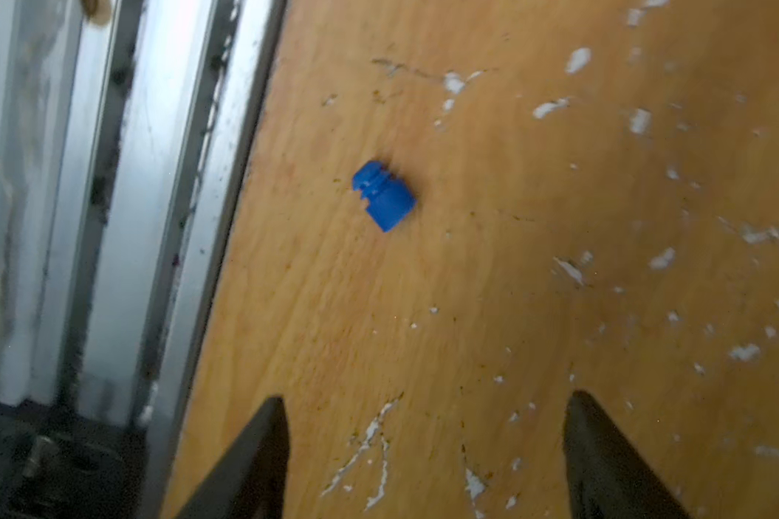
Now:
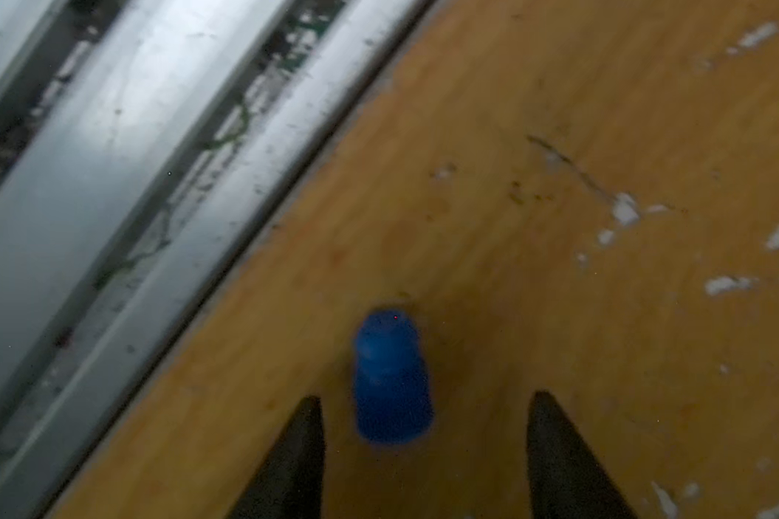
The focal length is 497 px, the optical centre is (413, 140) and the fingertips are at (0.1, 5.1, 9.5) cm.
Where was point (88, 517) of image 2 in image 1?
[220, 352]
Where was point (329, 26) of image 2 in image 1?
[233, 43]
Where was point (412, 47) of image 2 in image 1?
[284, 35]
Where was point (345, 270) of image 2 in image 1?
[297, 176]
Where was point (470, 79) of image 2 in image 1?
[323, 40]
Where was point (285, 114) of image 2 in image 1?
[228, 100]
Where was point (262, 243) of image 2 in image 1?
[248, 175]
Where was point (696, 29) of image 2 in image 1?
out of view
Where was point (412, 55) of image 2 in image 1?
[286, 39]
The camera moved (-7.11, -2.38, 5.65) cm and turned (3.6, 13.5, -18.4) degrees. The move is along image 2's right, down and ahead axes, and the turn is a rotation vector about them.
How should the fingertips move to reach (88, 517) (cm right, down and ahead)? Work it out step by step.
Match in image 1: (220, 352)
Lens distortion: small
With the camera's turn undone = (220, 352) rotated by (-3.6, -13.5, 18.4) degrees = (-16, 319)
Disparity in y = 319 - 517 = -198 px
Pixels from centre = 319 - 140 = 179 px
Depth = (focal length · move down - pixels from centre · move ahead) / disparity = (497 · (-2.38) - 179 · 5.65) / (-198) = (-1182.86 - 1011.35) / (-198) = -2194.21 / (-198) = 11.1 cm
Right of the camera ≈ -7.3 cm
Down from the camera ≈ 7.9 cm
Offset = (right, down, depth) - fingertips = (-7.3, 7.9, 11.1) - (0.1, 5.1, 9.5) = (-7.4, 2.8, 1.6) cm
Between the fingers? no
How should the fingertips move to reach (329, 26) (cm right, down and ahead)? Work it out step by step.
Match in image 1: (233, 43)
Lens distortion: small
With the camera's turn undone = (233, 43) rotated by (-3.6, -13.5, 18.4) degrees = (133, -11)
Disparity in x = 133 - 329 = -196 px
Pixels from centre = 133 - 413 = -280 px
Depth = (focal length · move right - pixels from centre · move ahead) / disparity = (497 · (-7.11) - (-280) · 5.65) / (-196) = (-3533.67 - (-1582)) / (-196) = -1951.67 / (-196) = 10.0 cm
Right of the camera ≈ -1.7 cm
Down from the camera ≈ -2.1 cm
Offset = (right, down, depth) - fingertips = (-1.7, -2.1, 10.0) - (0.1, 5.1, 9.5) = (-1.8, -7.2, 0.5) cm
Between the fingers? no
